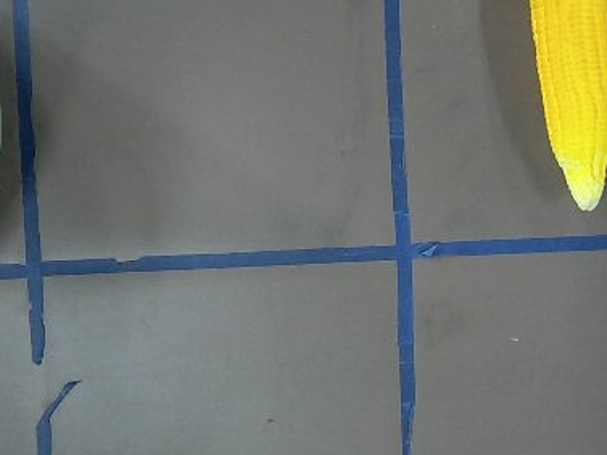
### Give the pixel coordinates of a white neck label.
I'd need a view that shows the white neck label, and this one doesn't.

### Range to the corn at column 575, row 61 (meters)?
About 0.432 meters.

